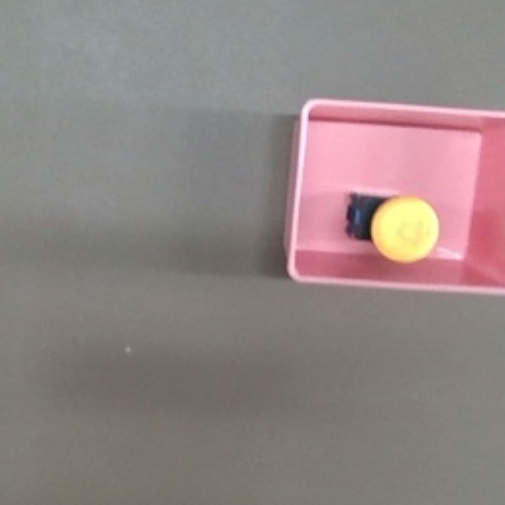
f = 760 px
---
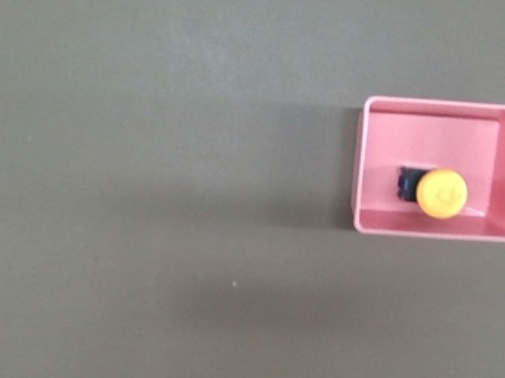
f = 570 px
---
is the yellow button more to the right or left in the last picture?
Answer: Right
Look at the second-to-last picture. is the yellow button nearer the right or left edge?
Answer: Right
